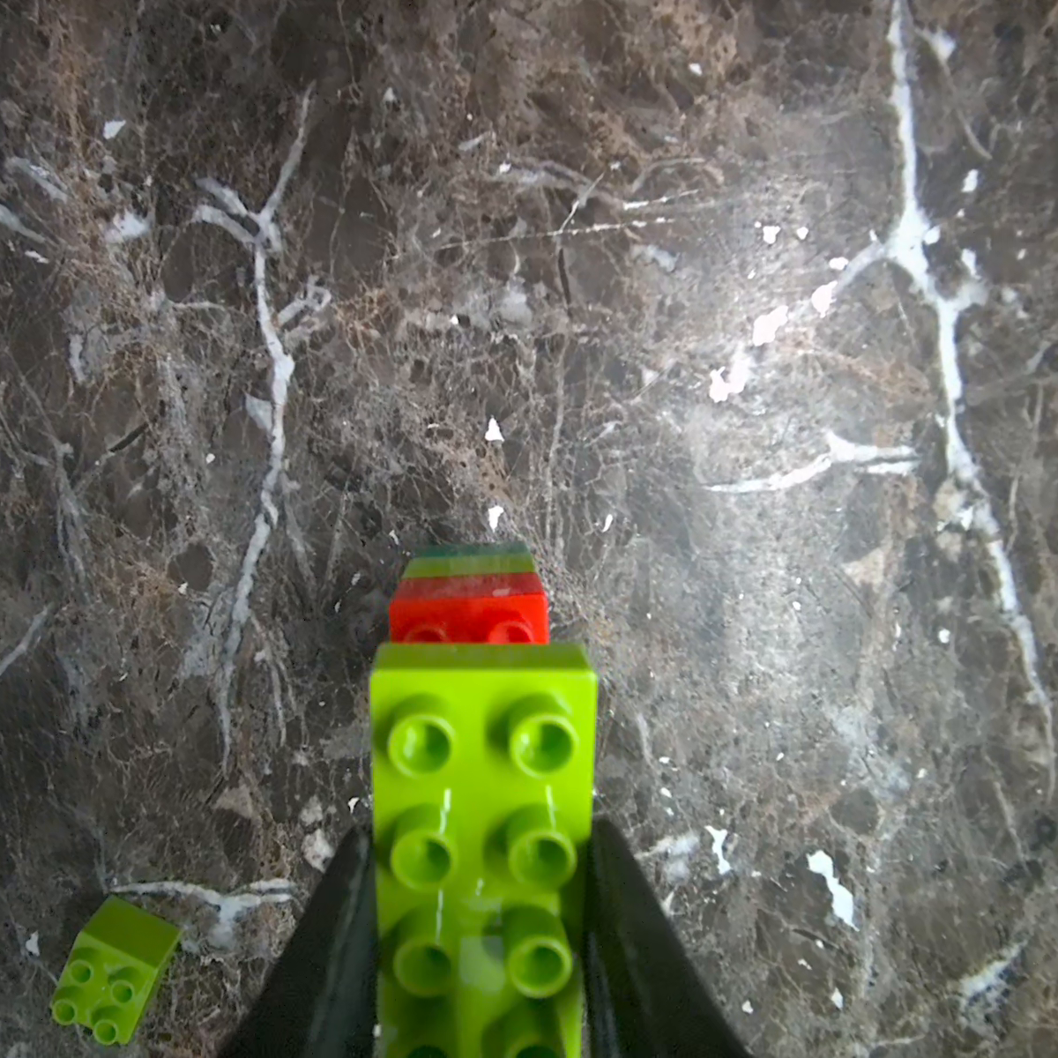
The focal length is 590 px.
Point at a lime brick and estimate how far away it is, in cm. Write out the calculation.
Pixel: (126, 942)
Edges: (70, 951), (154, 991)
Apparent size = √((154 − 70)² + (991 − 951)²) = 93 px
Real size ≈ 3.3 cm
Distance = focal length × real size / apparent size = 590 × 3.3 / 93 = 20.9 cm
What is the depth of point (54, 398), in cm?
21.5
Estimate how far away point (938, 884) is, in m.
0.220
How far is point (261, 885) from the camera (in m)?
0.230
